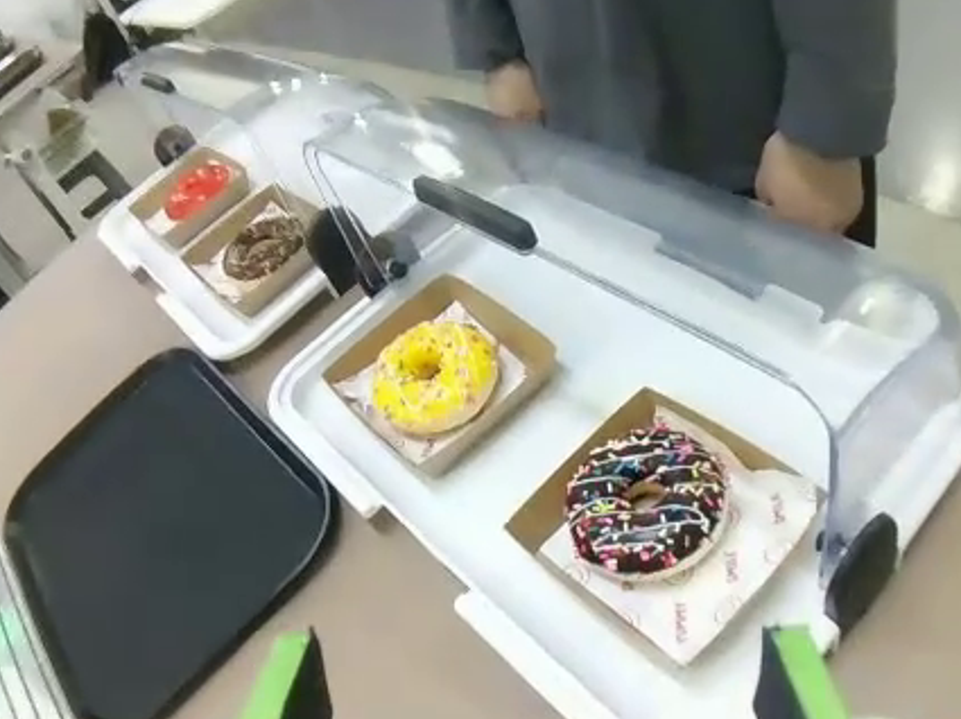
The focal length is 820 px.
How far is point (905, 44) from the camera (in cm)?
209.0
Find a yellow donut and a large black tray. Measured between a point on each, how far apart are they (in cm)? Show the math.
Yellow donut: at (435, 376), depth ≈ 60.0 cm
Large black tray: at (175, 518), depth ≈ 61.8 cm
Difference across the image ≈ 24.4 cm
Depth difference = 61.8 - 60.0 = 1.8 cm
Straight-line distance = sqrt(difference across the image^2 + depth difference^2) = sqrt(24.4^2 + 1.8^2) = 24.5 cm
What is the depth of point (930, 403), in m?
0.398
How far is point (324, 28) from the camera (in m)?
3.264
